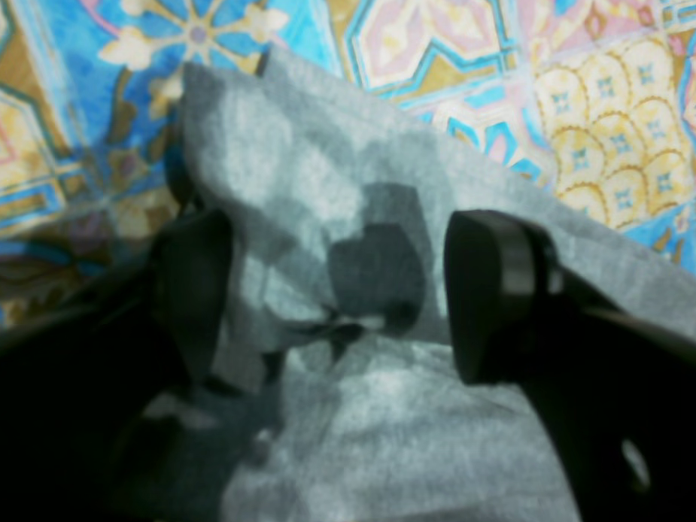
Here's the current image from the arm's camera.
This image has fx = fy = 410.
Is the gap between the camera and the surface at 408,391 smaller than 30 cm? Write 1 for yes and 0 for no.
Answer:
1
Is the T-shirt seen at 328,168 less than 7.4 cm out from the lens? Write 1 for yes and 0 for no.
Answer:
0
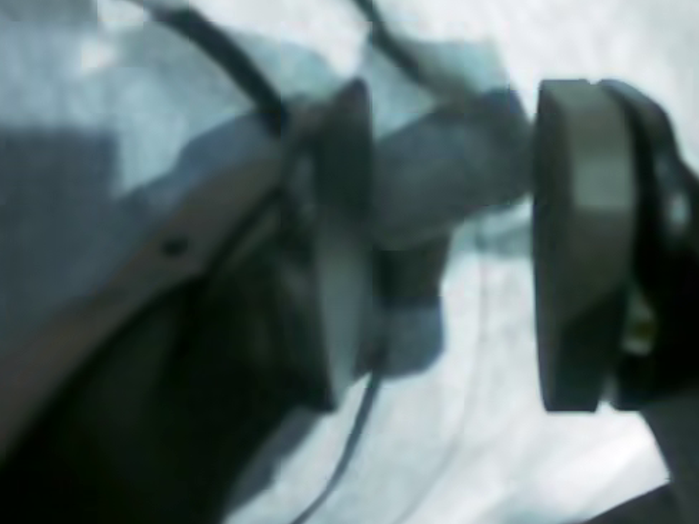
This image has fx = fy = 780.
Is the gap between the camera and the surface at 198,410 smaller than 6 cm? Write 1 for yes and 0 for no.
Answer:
0
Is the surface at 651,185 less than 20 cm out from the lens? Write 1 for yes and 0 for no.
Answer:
1
